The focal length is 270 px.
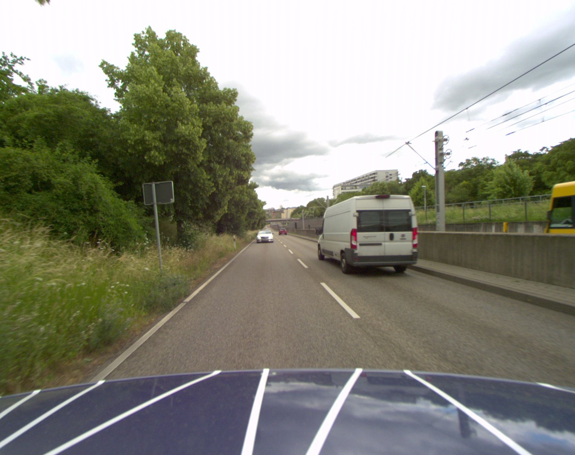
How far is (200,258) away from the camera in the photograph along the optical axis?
1289cm

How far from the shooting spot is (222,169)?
14.3 metres

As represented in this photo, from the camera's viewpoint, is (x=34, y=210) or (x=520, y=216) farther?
(x=520, y=216)

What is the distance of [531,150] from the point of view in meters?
52.5

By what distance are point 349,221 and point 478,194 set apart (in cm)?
6220

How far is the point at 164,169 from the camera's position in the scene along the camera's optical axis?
1133 centimetres

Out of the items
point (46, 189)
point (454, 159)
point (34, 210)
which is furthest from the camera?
point (454, 159)

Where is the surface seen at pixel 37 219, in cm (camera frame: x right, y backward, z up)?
(-697, -709, 21)

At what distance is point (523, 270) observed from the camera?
266 inches

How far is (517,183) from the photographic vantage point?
1095 inches

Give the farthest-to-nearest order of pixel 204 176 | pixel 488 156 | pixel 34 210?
pixel 488 156
pixel 204 176
pixel 34 210

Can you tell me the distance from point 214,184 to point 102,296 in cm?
925

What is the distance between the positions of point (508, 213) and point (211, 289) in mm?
20464

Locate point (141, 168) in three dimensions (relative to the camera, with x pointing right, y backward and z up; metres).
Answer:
(-6.58, -11.81, 2.61)

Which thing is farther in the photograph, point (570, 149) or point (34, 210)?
point (570, 149)

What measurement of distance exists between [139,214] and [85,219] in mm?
2953

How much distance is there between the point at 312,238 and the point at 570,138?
39.9 metres

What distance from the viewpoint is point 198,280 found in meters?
8.90

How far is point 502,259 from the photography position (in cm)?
732

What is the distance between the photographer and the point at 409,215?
695 centimetres

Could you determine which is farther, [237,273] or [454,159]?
[454,159]

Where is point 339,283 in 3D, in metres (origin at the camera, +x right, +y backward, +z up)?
(1.51, -8.43, -1.69)

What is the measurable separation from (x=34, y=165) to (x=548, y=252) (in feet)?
42.9
